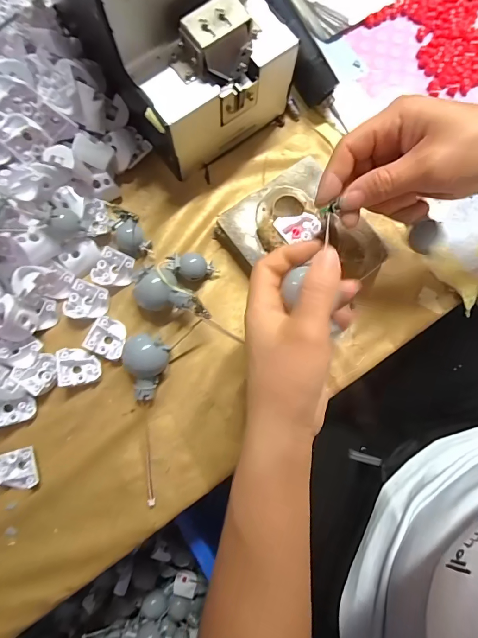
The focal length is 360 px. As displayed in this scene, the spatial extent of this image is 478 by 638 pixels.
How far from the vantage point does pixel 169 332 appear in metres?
0.308

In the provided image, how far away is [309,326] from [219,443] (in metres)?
0.160

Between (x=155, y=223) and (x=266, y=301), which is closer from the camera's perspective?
(x=266, y=301)

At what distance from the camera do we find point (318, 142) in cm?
34.6

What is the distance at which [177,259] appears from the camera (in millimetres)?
304

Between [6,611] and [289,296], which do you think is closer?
[289,296]

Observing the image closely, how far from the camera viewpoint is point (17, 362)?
300 mm

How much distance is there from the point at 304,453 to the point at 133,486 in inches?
6.39

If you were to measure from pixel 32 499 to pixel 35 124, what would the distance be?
302mm

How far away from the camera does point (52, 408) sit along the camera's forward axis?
0.304m

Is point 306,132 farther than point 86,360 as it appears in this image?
Yes

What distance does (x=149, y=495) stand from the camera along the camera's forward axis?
28.8cm

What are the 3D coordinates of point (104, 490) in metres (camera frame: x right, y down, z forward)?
(-0.109, 0.139, 0.291)

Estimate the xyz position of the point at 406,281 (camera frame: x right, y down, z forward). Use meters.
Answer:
(0.151, -0.034, 0.324)

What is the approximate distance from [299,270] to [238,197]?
0.140 metres

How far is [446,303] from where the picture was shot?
323 mm

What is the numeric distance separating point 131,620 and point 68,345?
0.439m

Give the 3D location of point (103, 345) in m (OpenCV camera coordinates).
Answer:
(-0.114, 0.022, 0.303)

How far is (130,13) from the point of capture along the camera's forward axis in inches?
10.05

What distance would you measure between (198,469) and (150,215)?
22.7cm

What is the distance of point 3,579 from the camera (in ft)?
0.927
